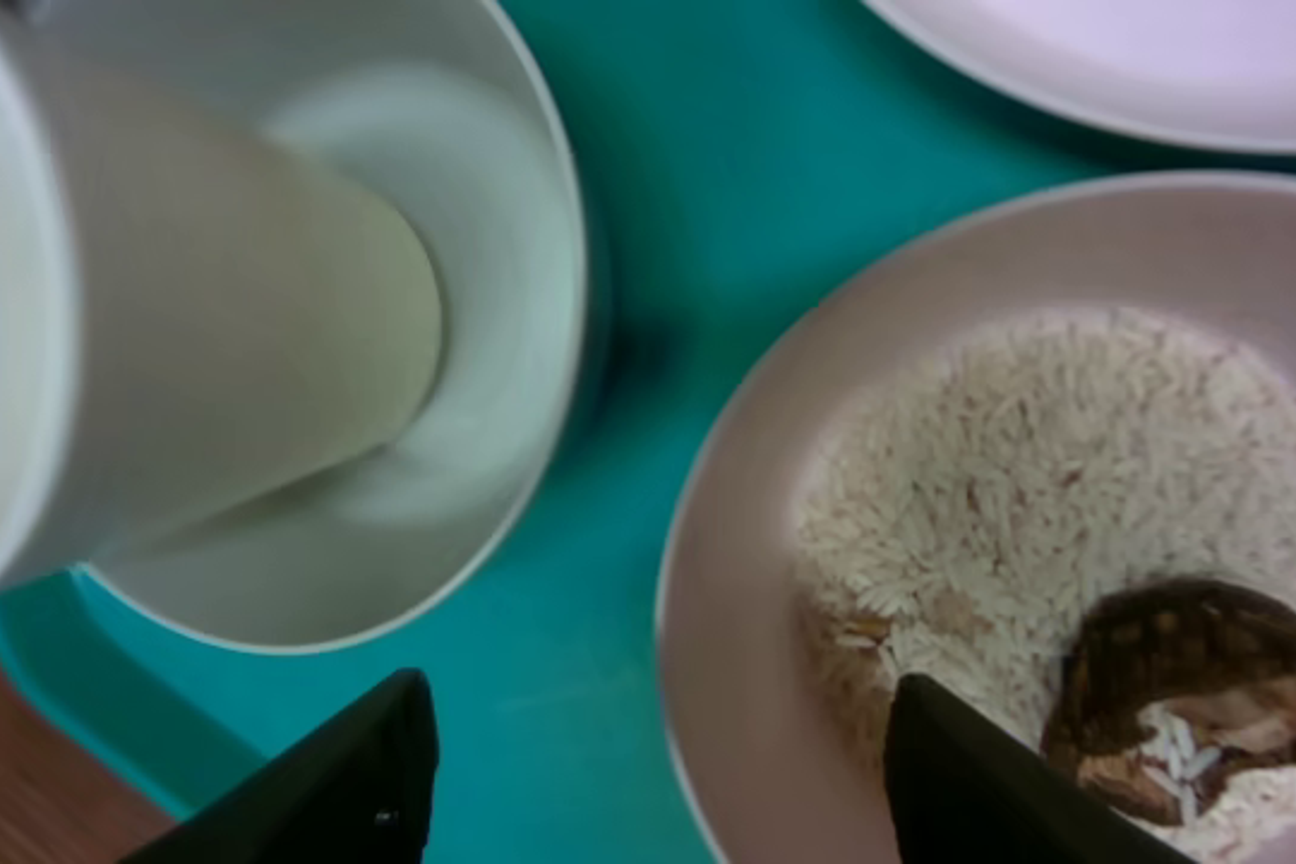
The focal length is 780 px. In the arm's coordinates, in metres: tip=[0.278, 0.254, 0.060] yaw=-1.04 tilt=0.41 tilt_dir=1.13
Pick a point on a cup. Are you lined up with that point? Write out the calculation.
Cup: pixel (171, 301)
Spot straight below the gripper: (694, 647)
Error right in the image ≈ -0.055 m
Error up in the image ≈ 0.050 m
Image right, in the arm's axes = (cos(yaw), sin(yaw)) = (cos(-1.04), sin(-1.04)) = (0.506, -0.862)
Image up, in the arm's axes = (-sin(yaw), cos(yaw)) = (0.862, 0.506)
Move = error right × image right + error up × image up = -0.055 × (0.506, -0.862) + 0.050 × (0.862, 0.506) = (0.015, 0.073) m
New position = tip + move = (0.278, 0.254) + (0.015, 0.073) = (0.293, 0.327) m
Distance to move = √(0.015² + 0.073²) = 0.075 m
Lined up (within 0.02 m)? 0.075 ≥ 0.02, so no
